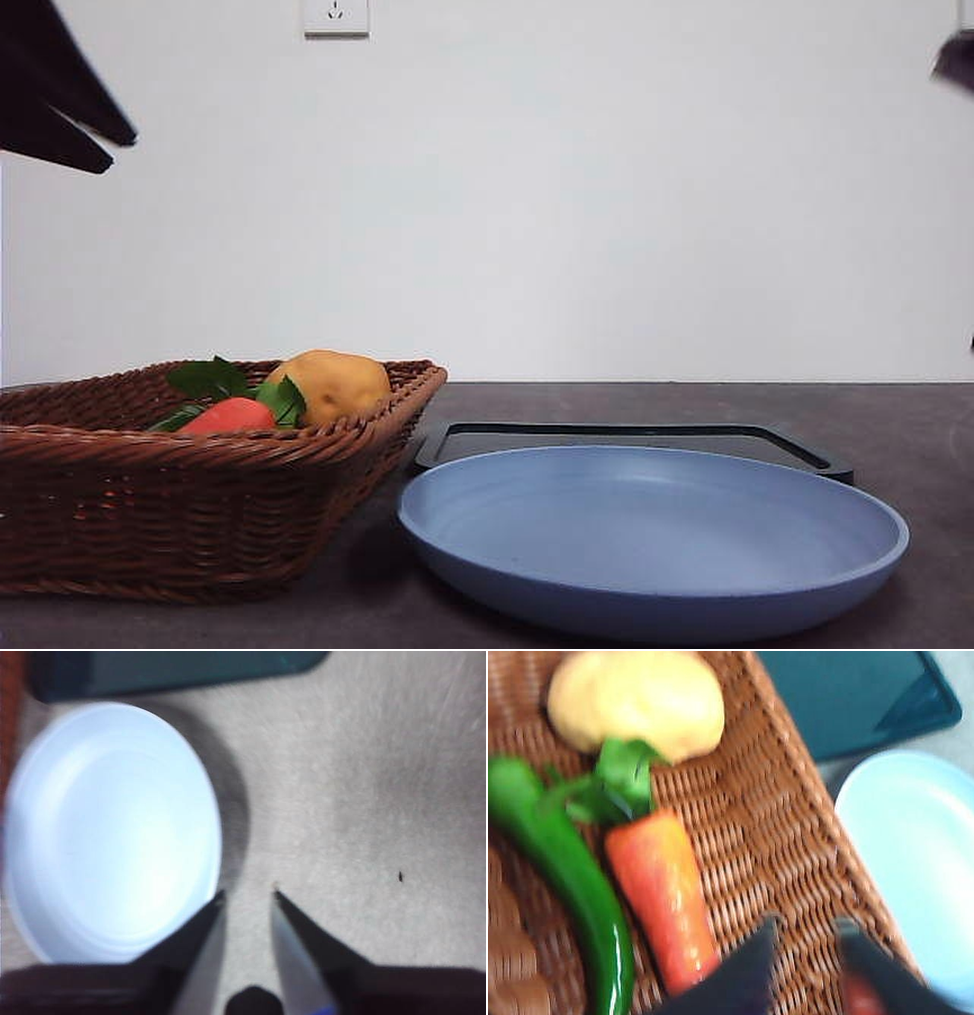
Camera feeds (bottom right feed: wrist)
Compute the distance between the fingertips and the green pepper at (556, 868). Measure in cm.
Answer:
roughly 15.3 centimetres
